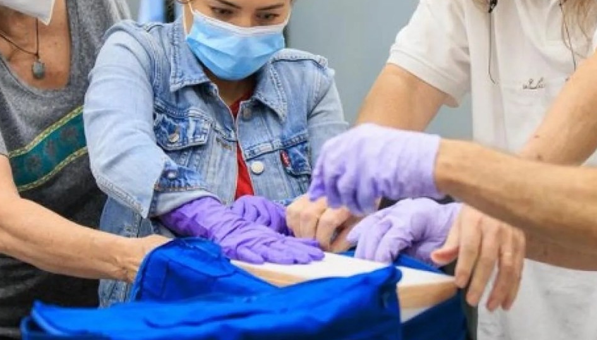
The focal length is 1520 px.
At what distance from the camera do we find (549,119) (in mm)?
1585

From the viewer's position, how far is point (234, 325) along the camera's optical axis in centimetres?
124

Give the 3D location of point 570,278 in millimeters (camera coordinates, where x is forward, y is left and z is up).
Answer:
(1791, -319, -127)

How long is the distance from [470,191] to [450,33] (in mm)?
595

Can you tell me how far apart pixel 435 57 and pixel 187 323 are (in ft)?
2.37

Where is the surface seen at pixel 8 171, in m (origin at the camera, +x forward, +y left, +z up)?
(1.74, 0.33, 0.00)

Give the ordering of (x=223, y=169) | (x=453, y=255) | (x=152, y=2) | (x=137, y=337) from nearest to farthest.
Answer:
(x=137, y=337)
(x=453, y=255)
(x=223, y=169)
(x=152, y=2)

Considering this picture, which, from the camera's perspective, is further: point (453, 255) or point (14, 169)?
point (14, 169)

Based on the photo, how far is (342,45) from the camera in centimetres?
366

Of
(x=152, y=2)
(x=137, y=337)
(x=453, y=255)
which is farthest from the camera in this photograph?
(x=152, y=2)

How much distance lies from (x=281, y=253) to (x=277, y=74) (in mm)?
379

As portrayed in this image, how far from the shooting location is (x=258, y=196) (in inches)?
68.6

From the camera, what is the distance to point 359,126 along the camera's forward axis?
1467 millimetres

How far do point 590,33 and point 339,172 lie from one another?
0.51 m

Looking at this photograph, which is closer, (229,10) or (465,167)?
(465,167)

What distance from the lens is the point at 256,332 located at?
4.09 feet

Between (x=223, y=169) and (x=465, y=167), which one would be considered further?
(x=223, y=169)

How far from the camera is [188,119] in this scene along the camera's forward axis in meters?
1.76

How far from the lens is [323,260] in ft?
5.02

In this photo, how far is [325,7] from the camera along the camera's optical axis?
3680 millimetres

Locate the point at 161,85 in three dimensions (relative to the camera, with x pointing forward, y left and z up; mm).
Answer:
(1773, 160, 99)

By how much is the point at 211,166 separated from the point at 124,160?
13 cm

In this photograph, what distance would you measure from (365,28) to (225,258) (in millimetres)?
2157
